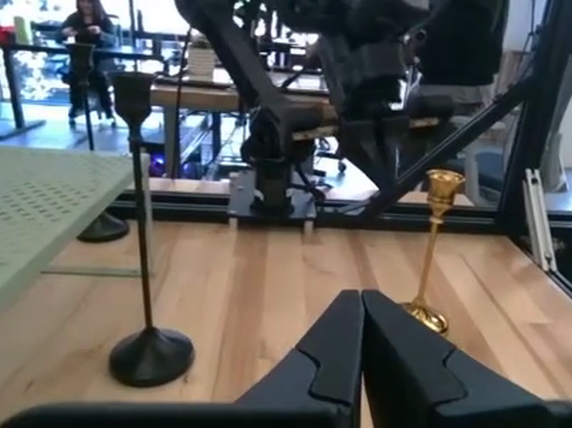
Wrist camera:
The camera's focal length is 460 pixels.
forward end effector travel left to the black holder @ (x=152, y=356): 233 millimetres
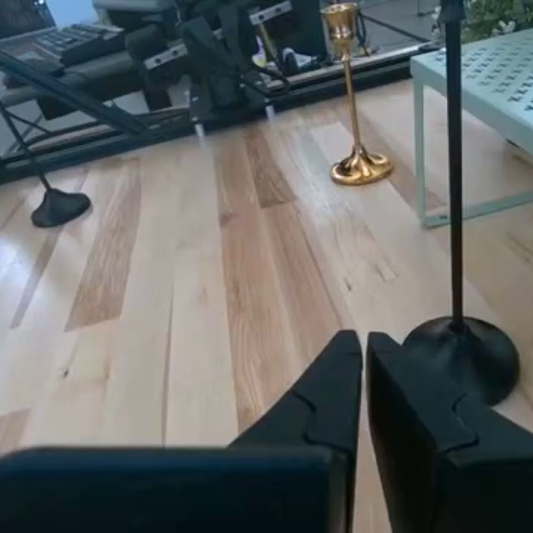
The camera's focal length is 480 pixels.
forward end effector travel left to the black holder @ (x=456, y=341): 139 millimetres
